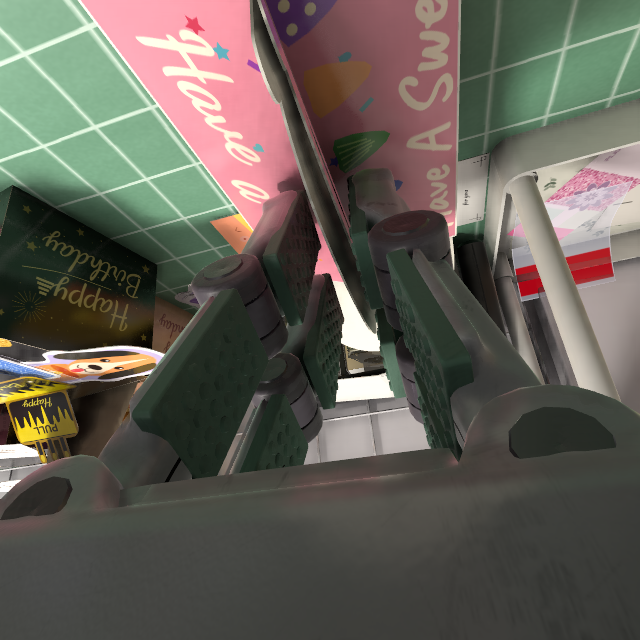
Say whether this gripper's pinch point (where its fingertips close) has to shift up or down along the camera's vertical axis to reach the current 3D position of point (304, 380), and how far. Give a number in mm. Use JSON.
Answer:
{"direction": "down", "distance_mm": 28}

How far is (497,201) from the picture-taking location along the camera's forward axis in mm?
264

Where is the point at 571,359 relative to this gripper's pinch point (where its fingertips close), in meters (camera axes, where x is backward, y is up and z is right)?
(-0.071, -0.031, 0.111)

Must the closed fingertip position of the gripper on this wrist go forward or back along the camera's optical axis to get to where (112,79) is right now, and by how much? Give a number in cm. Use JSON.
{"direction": "forward", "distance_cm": 6.0}

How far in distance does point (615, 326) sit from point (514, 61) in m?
0.227

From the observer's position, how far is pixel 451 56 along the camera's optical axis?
0.358 ft

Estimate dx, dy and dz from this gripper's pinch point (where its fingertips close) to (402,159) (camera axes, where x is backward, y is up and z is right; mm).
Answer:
(-7, 39, 19)

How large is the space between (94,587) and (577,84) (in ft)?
0.899

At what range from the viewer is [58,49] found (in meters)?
0.175

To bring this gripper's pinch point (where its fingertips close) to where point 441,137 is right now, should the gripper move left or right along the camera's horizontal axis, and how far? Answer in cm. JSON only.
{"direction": "right", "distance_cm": 3.1}

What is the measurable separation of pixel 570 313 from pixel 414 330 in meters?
0.171

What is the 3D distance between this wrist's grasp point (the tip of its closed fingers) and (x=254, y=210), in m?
0.048

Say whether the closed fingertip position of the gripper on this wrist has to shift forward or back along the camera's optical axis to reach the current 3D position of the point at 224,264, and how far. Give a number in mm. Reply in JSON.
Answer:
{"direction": "back", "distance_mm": 35}

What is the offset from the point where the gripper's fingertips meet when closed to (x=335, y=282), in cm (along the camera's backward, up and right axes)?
(-7.5, 0.6, 0.0)

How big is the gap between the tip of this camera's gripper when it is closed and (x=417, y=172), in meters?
0.048

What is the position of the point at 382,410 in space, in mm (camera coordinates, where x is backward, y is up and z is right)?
(-373, -80, 55)

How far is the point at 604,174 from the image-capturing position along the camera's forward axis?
27.3cm

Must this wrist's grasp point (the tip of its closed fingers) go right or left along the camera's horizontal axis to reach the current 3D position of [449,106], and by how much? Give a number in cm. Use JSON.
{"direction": "right", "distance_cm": 3.0}

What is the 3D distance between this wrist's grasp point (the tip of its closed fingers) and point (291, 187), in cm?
3.3

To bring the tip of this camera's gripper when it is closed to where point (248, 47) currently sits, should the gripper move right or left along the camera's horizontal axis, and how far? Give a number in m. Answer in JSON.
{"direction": "left", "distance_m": 0.022}
